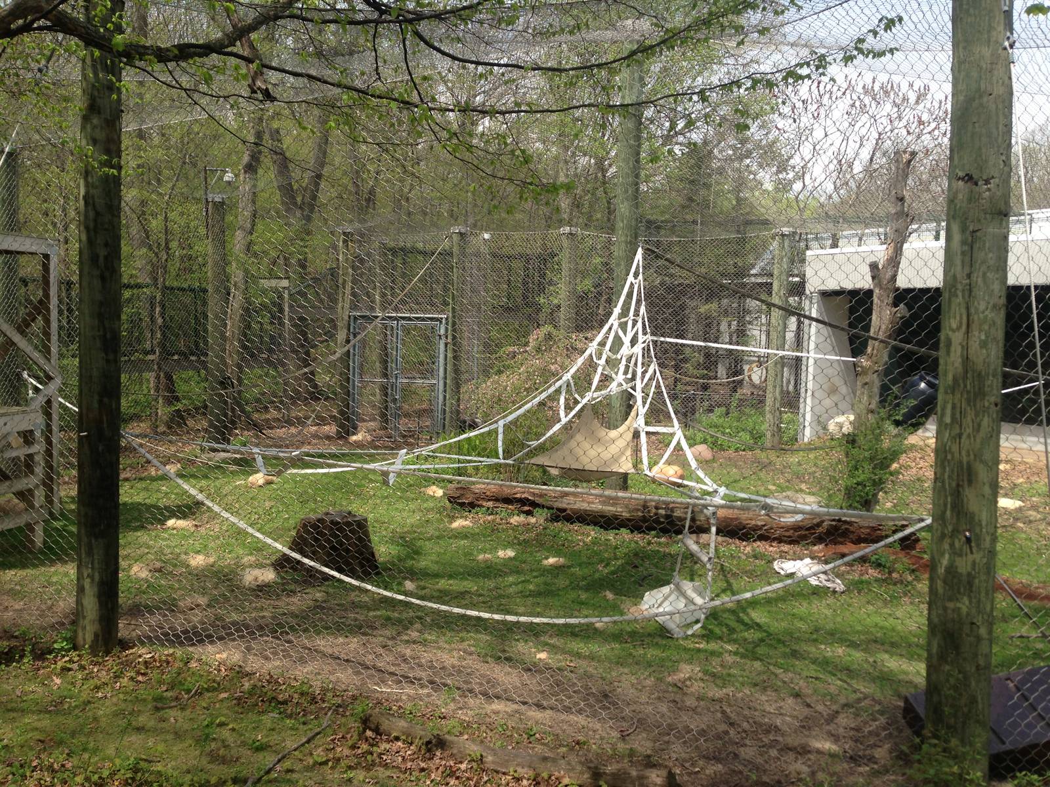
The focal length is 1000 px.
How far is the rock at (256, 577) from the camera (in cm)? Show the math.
Endpoints: (240, 579), (277, 575)
Actual size ≈ 27.9 cm
Size in the image = √((277 − 240)² + (579 − 575)²) = 37 px
Depth = focal length × actual size / size in the image = 1000 × 27.9 / 37 = 754.1 cm
